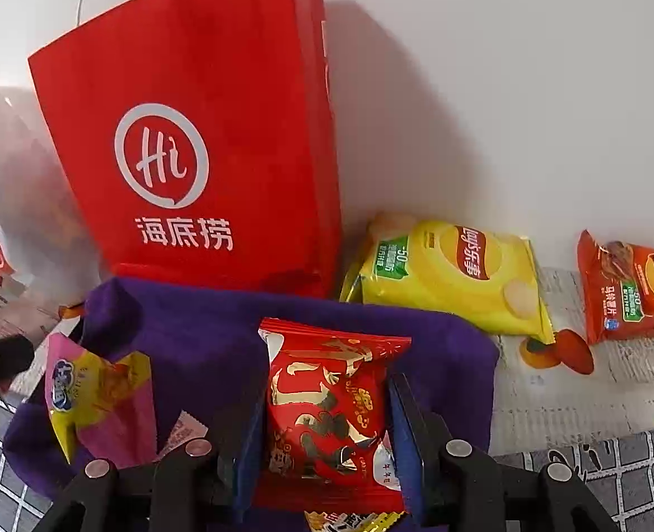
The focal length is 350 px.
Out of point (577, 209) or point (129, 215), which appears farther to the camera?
point (577, 209)

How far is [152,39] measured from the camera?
0.505 feet

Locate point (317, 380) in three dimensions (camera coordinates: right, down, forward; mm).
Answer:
(-3, 33, 97)

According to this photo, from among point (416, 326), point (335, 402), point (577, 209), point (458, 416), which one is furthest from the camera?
point (577, 209)

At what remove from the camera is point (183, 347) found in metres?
0.27

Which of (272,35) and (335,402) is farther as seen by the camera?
(272,35)

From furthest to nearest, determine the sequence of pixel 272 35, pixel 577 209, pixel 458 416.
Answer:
pixel 577 209
pixel 458 416
pixel 272 35

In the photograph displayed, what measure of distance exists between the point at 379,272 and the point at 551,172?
0.667ft

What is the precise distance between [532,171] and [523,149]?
2.5 cm

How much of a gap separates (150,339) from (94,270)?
11.9cm

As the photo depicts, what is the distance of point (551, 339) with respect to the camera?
0.811 feet

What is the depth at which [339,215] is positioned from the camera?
0.34 meters

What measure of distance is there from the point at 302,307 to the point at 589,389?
0.26 meters

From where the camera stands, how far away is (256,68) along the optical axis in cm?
16.2

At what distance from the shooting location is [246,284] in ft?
0.90

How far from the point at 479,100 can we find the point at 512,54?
54mm

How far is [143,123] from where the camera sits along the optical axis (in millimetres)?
196

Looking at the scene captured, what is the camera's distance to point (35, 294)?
0.957 ft

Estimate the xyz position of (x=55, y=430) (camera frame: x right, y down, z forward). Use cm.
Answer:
(-18.6, 10.7, 16.0)

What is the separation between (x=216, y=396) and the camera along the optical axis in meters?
0.24

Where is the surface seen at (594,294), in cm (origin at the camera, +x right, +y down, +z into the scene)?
(26.3, 2.2, 26.5)

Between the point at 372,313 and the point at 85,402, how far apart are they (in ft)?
0.70

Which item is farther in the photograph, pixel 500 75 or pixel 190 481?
pixel 500 75
